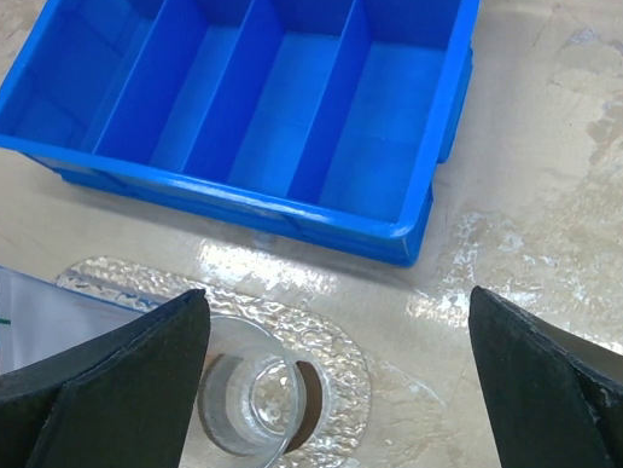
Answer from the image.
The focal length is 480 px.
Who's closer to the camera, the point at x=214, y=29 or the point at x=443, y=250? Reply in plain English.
Comparing how far the point at x=214, y=29 and the point at x=443, y=250 are from the camera, the nearer is the point at x=443, y=250.

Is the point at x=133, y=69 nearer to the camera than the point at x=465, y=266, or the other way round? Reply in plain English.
The point at x=465, y=266 and the point at x=133, y=69 differ in depth, and the closer of them is the point at x=465, y=266.

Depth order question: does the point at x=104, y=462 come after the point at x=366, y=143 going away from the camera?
No

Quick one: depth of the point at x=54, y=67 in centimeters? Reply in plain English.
The camera depth at the point at x=54, y=67 is 41.6 centimetres.

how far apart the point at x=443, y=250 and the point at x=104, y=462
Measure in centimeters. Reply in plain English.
The real-world distance between the point at x=443, y=250 and the point at x=104, y=462 is approximately 28.3 centimetres.

